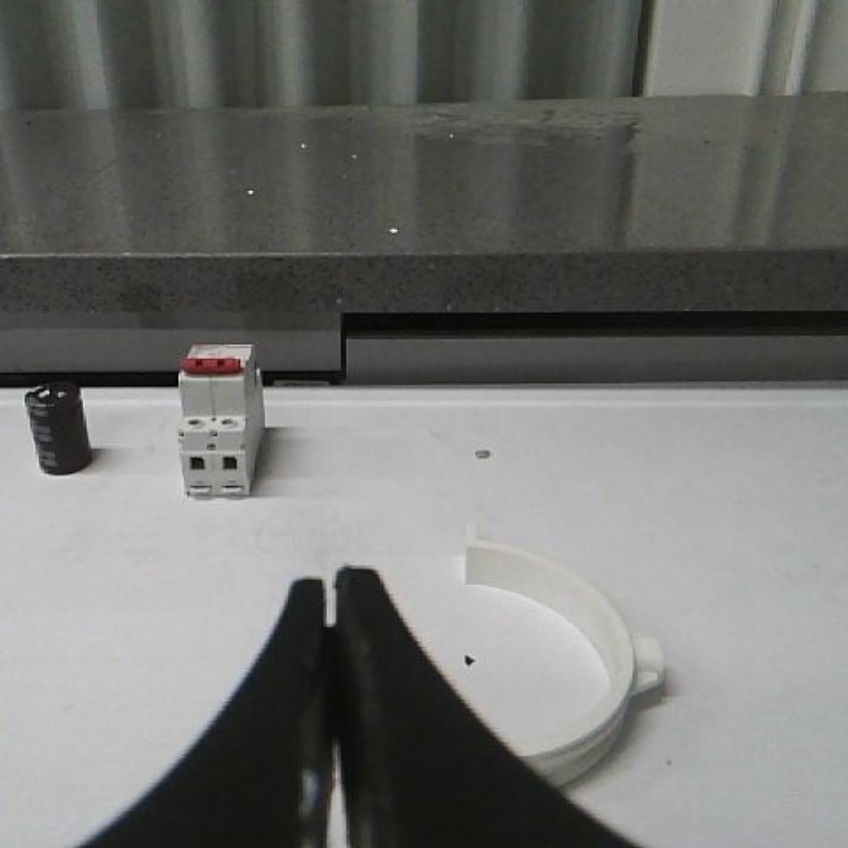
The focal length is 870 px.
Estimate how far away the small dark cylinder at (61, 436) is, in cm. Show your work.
Physical size ≈ 5.2 cm
Endpoints: (50, 385), (69, 473)
Size in pixels = √((69 - 50)² + (473 - 385)²) = 90 px
Depth = focal length · physical size / size in pixels = 870 · 5.2 / 90 = 50.3 cm
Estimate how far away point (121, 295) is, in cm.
56.1
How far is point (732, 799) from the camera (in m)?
0.298
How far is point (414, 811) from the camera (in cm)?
6.4
